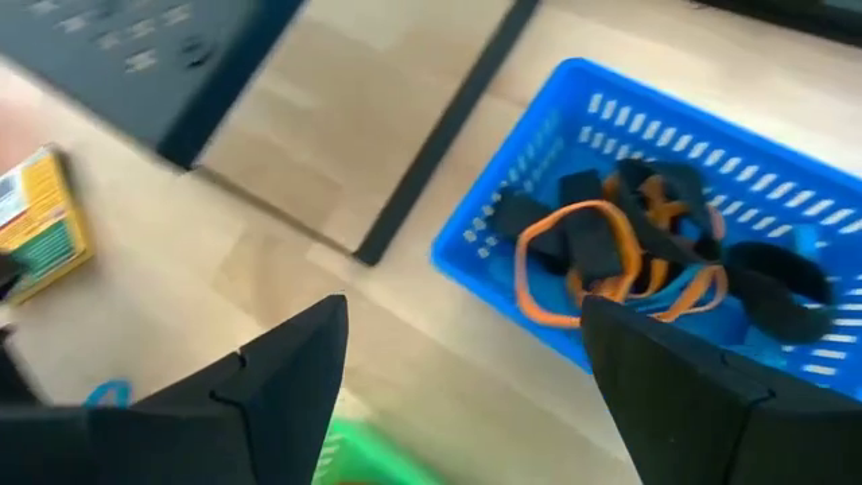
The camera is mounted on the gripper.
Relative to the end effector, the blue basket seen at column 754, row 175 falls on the right.
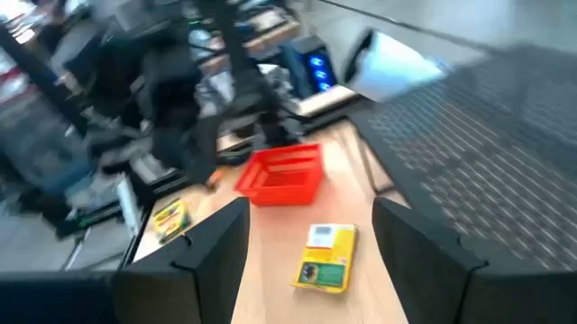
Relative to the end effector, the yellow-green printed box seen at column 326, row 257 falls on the right.
